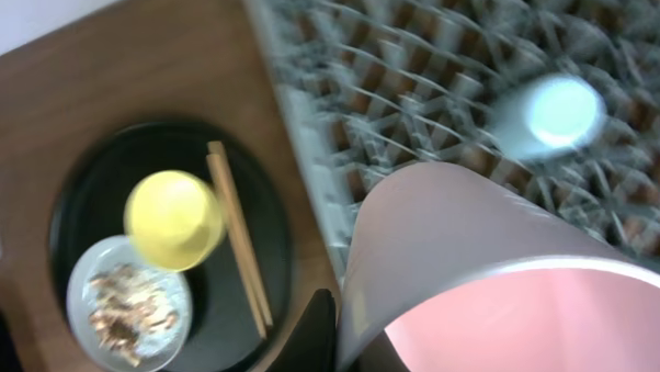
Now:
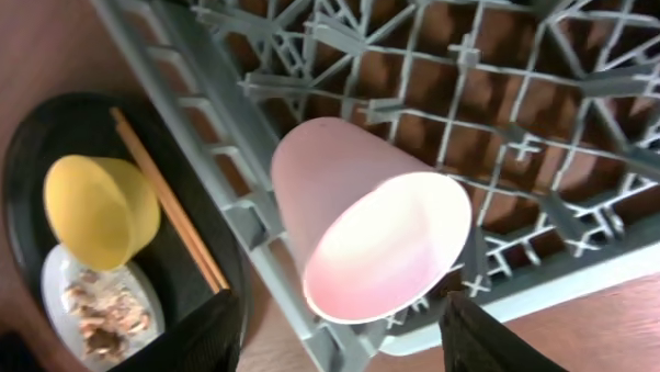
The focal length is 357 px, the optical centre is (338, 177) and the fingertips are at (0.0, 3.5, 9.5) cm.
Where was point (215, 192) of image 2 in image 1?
[330, 231]
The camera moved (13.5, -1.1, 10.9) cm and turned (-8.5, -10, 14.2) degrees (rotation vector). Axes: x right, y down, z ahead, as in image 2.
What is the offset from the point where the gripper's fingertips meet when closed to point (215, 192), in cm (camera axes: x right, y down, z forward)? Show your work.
In image 1: (330, 231)
Lens distortion: small
With the camera's turn undone = (330, 231) rotated by (8.5, 10, -14.2) degrees = (399, 171)
Disparity in x = 399 − 215 = 184 px
Pixels from centre = 399 − 338 = 61 px
Depth = (focal length × move right − pixels from centre × move ahead) ÷ disparity = (357 × 13.5 − 61 × 10.9) ÷ 184 = (4819.5 − 664.9) ÷ 184 = 4154.6 ÷ 184 = 22.6 cm
Right of the camera = (x − centre x) × depth ÷ focal length = (215 − 338) × 22.6 ÷ 357 = -7.8 cm
Down from the camera = (y − centre y) × depth ÷ focal length = (192 − 177) × 22.6 ÷ 357 = 0.9 cm
From the fingertips = (right, down, depth) − fingertips = (-7.8, 0.9, 22.6) − (0.0, 3.5, 9.5) = (-7.8, -2.6, 13.1) cm
Would the fingertips close on that exact spot? no
